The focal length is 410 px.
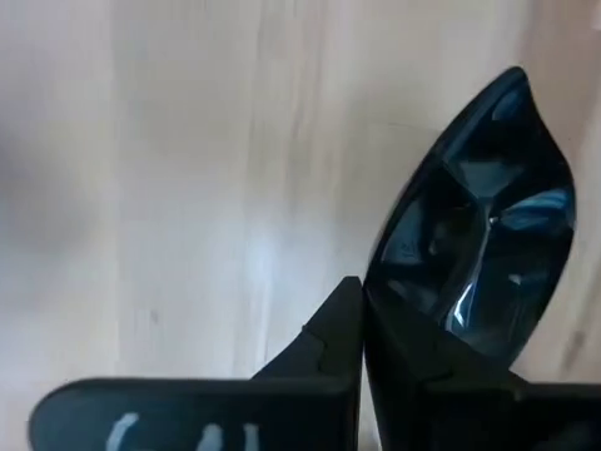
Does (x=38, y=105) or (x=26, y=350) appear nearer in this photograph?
(x=38, y=105)

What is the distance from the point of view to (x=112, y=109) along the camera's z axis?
136 mm

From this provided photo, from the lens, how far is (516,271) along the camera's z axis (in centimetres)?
12.5

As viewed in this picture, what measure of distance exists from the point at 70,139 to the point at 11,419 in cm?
11.6

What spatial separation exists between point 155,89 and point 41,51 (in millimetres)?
33

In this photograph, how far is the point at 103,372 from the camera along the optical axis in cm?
16.7

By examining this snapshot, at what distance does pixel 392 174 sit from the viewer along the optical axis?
0.513 feet

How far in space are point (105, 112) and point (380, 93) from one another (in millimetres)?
93

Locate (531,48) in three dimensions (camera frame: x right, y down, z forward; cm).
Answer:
(8.8, -6.7, 14.7)

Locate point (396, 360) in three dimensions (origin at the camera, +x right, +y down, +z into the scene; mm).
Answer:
(17, 24, 70)

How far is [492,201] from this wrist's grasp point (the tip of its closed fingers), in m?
0.050

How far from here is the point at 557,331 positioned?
0.196 metres

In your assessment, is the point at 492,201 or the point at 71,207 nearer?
the point at 492,201

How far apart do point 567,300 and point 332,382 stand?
0.203 metres

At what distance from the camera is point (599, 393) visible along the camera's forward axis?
1.31 inches

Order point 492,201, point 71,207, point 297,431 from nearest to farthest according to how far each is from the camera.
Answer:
point 297,431 → point 492,201 → point 71,207

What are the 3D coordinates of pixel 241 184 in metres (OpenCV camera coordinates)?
(-0.021, -0.015, 0.150)

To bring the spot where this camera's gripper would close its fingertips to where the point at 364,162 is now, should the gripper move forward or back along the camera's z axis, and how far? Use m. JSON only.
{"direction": "forward", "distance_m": 0.045}

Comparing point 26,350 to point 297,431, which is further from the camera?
point 26,350

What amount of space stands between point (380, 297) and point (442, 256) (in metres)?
0.038

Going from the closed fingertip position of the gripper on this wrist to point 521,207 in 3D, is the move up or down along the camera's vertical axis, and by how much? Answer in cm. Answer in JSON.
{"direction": "up", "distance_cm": 2.6}

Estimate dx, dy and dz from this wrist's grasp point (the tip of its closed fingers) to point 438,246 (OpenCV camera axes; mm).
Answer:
(23, -14, 10)

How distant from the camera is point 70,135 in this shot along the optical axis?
13.7 centimetres

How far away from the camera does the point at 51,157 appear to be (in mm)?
138

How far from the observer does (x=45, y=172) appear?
5.49 inches

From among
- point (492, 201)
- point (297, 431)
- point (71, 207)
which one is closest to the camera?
point (297, 431)
